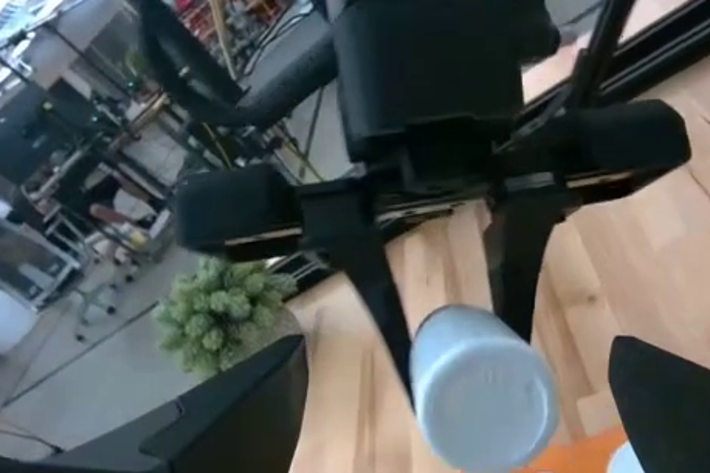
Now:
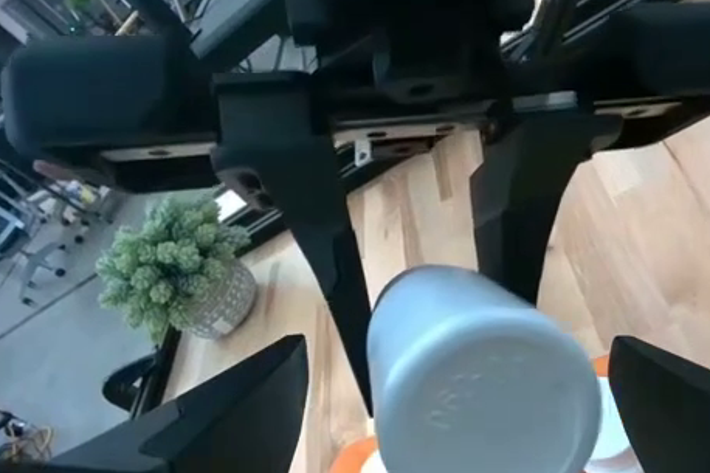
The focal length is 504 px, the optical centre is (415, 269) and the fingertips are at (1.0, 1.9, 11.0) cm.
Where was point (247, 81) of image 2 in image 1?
[318, 191]
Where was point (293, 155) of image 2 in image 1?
[352, 238]
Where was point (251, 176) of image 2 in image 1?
[325, 253]
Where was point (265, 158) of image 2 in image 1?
[334, 241]
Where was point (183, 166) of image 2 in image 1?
[273, 245]
